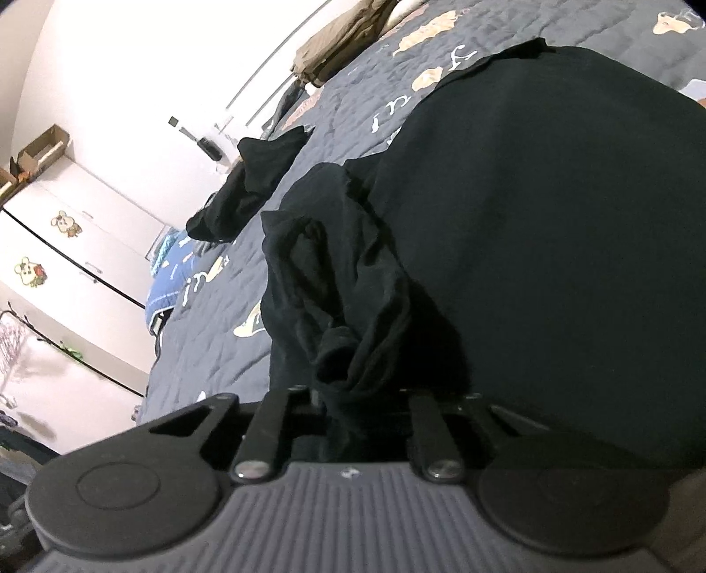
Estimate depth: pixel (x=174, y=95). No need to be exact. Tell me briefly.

Pixel (x=174, y=95) has a depth from the camera of 1.5 meters.

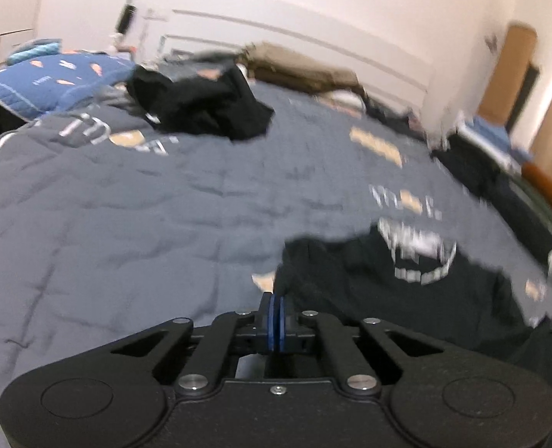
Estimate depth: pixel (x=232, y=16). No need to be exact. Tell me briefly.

Pixel (x=232, y=16) has a depth from the camera of 1.3 meters.

